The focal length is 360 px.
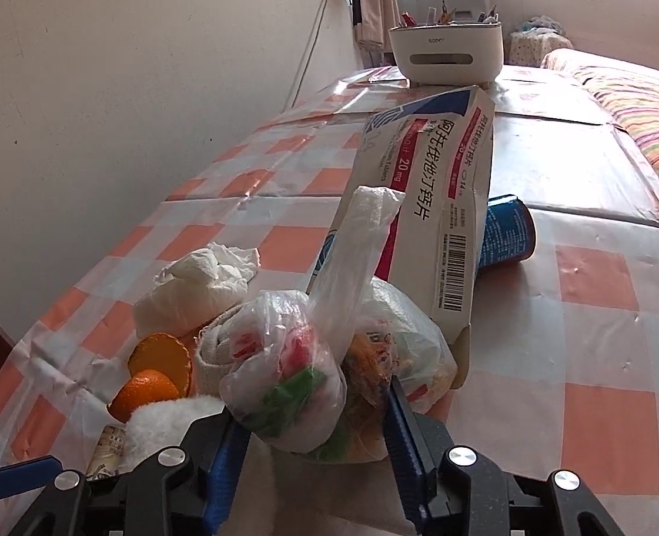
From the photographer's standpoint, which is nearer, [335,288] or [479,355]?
[335,288]

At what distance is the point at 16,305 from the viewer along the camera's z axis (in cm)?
37.8

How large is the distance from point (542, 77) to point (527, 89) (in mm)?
141

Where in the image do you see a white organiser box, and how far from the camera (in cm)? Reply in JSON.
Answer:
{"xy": [448, 55], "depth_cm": 51.8}

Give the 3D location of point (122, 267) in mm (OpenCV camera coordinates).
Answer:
(-211, -4, 327)

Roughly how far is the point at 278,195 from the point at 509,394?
0.283 metres

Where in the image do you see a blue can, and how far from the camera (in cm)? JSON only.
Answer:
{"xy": [507, 238], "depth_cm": 17.3}

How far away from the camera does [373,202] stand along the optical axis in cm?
11.1

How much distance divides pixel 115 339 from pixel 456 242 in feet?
0.814

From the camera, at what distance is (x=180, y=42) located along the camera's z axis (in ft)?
1.931

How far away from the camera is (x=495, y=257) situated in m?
0.175

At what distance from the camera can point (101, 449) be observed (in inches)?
5.36

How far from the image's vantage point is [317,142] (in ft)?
1.491

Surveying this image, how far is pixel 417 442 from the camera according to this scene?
0.080m

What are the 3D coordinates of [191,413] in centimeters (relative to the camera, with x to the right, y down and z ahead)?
(-5.4, 5.7, 12.7)

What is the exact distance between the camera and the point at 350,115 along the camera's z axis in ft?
1.704

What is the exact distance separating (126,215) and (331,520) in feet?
1.945

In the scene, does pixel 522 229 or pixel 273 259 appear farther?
pixel 273 259

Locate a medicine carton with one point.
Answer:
(437, 190)
